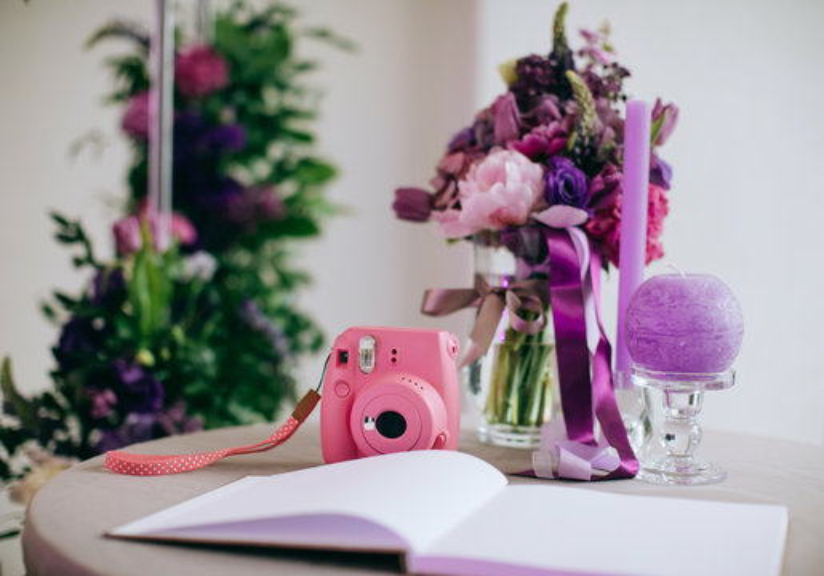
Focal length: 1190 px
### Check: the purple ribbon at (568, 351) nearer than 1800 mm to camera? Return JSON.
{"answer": true}

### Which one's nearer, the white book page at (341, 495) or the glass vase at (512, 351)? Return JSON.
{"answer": "white book page"}

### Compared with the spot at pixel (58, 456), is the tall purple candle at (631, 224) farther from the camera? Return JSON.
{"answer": false}

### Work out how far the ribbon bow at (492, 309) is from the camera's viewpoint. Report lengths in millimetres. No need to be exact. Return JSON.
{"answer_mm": 1124}

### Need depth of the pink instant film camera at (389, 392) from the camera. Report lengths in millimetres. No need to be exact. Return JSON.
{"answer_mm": 990}

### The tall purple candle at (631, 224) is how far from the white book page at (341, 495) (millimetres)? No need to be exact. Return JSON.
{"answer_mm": 393}

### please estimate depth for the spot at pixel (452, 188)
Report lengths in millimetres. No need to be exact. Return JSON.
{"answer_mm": 1163}

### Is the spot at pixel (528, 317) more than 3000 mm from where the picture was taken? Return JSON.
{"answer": false}

